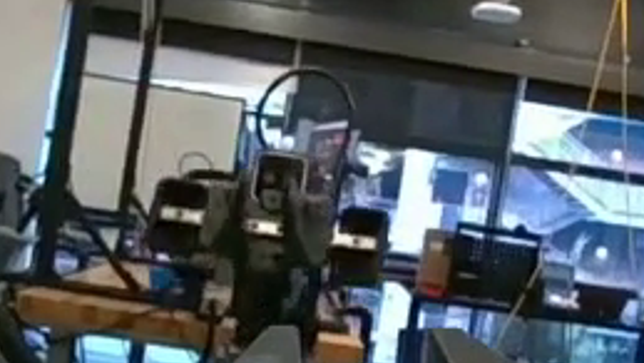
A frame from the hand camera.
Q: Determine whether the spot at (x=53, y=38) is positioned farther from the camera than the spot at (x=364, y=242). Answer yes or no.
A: Yes
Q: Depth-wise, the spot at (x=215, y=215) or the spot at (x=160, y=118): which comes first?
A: The spot at (x=215, y=215)
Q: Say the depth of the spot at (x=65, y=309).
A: Roughly 2.03 meters
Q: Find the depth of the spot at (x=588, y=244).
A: Roughly 4.53 meters
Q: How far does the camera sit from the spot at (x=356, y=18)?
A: Roughly 4.69 meters
